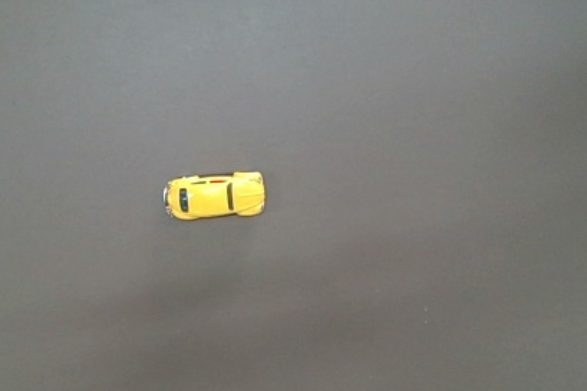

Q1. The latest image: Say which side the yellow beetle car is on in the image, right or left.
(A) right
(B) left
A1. (B)

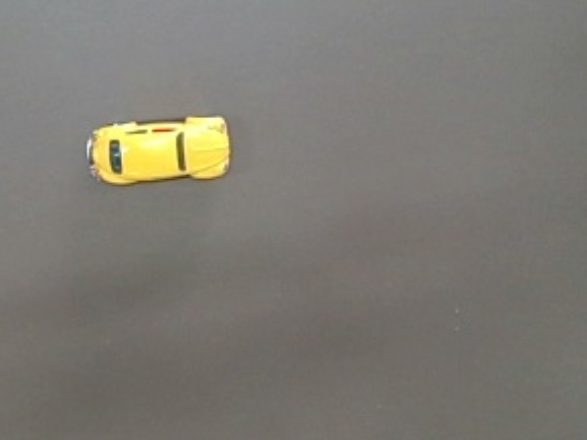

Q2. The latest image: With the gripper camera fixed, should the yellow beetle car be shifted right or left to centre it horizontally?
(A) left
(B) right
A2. (B)

